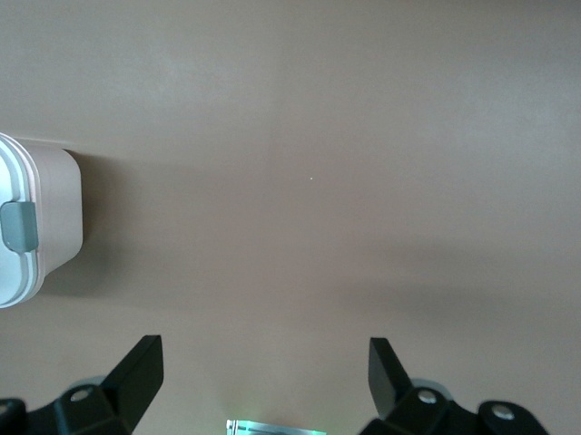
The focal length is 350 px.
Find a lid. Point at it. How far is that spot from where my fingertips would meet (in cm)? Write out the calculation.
Where the fingertips would meet: at (269, 346), depth ≈ 16.4 cm
Lid: at (19, 235), depth ≈ 42.3 cm
Forward = object depth - fingertip depth = 42.3 - 16.4 = 25.9 cm
Right of the fingertips ≈ -32.2 cm
Down from the fingertips ≈ -4.0 cm
Distance = sqrt(forward^2 + right^2 + down^2) = sqrt(25.9^2 + (-32.2)^2 + (-4.0)^2) = 41.5 cm
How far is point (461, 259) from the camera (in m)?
0.590
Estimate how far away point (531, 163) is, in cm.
55.3
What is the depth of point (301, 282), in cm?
60.9
